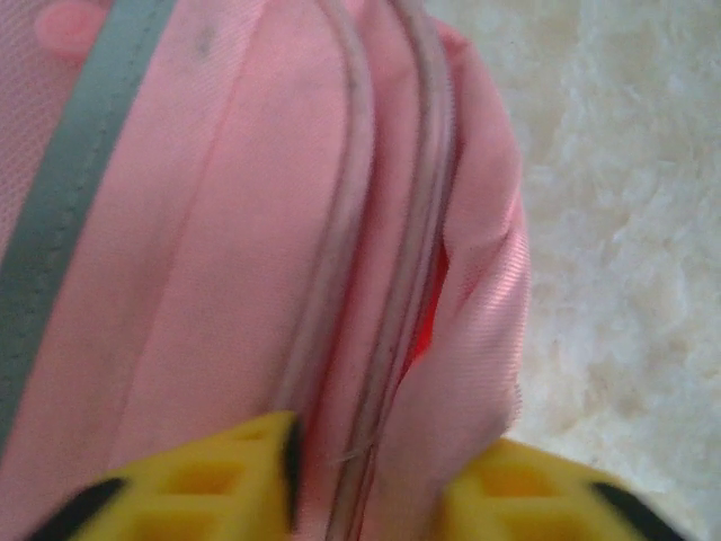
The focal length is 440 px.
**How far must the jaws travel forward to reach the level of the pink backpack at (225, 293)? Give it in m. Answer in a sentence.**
The forward distance from the fingertips along the tool axis to the pink backpack at (225, 293) is 0.032 m.

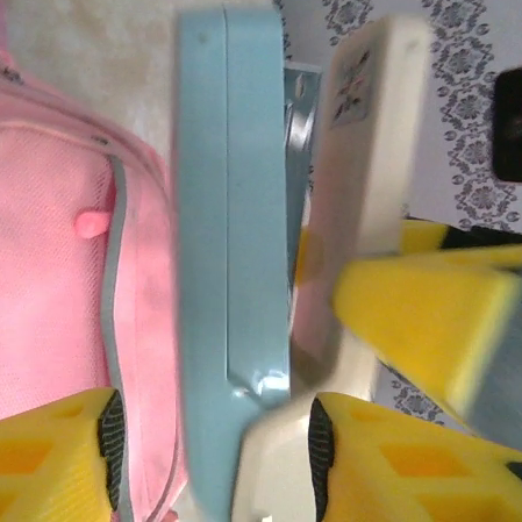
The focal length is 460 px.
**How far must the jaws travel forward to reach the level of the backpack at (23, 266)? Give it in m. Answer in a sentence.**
The forward distance from the fingertips along the tool axis to the backpack at (23, 266) is 0.121 m.

